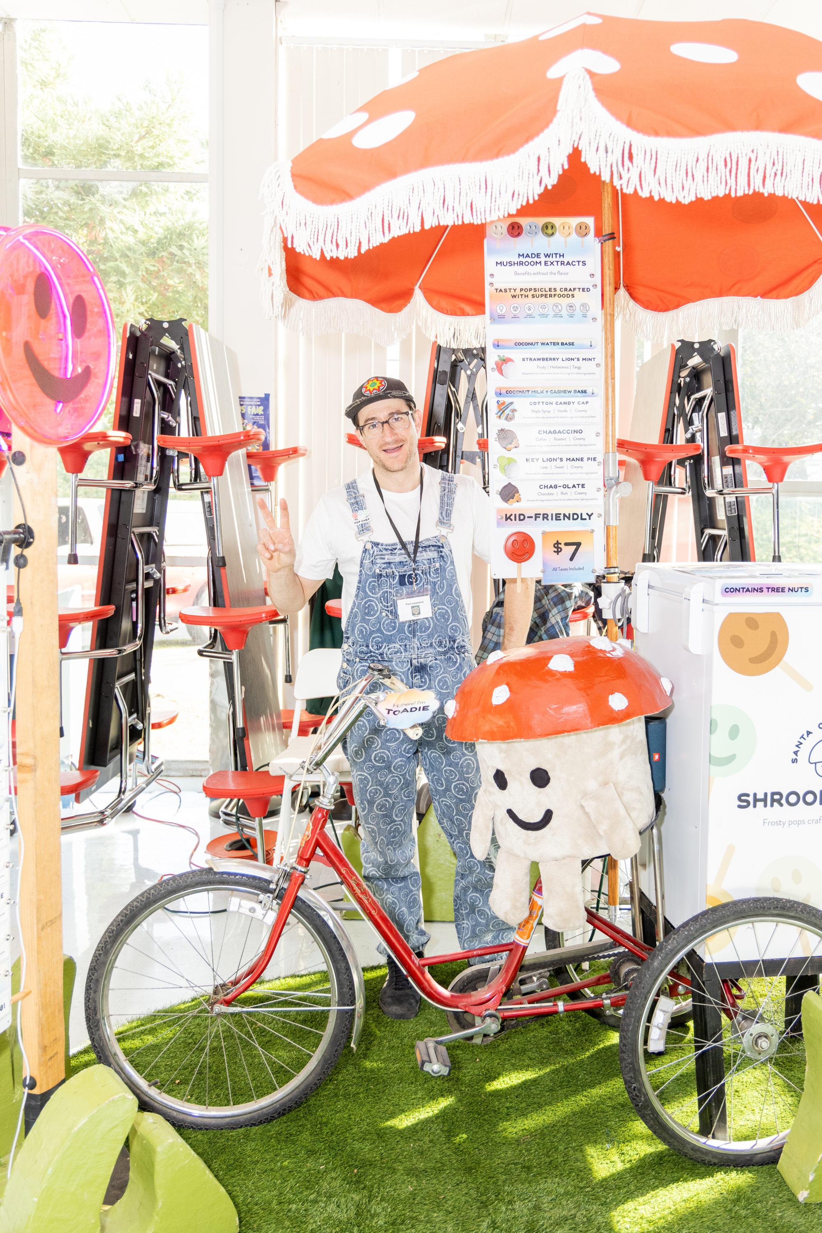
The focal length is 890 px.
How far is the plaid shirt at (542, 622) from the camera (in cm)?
297.9
